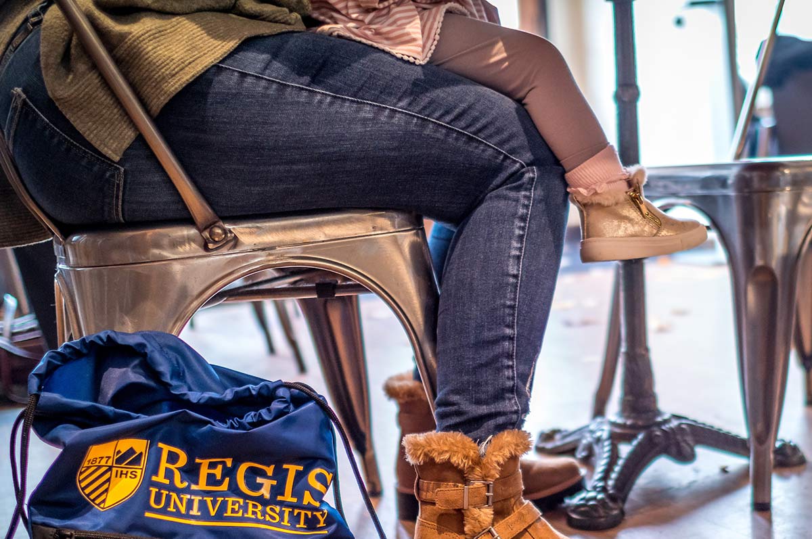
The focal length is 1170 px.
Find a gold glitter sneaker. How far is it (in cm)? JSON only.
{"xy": [632, 226], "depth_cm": 120.1}
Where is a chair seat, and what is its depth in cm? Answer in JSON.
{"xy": [244, 232], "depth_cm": 114.0}
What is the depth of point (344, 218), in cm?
116.1
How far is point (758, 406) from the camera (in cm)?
145.5
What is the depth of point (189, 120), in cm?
110.1
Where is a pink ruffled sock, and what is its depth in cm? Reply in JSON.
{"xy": [598, 174], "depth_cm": 118.2}
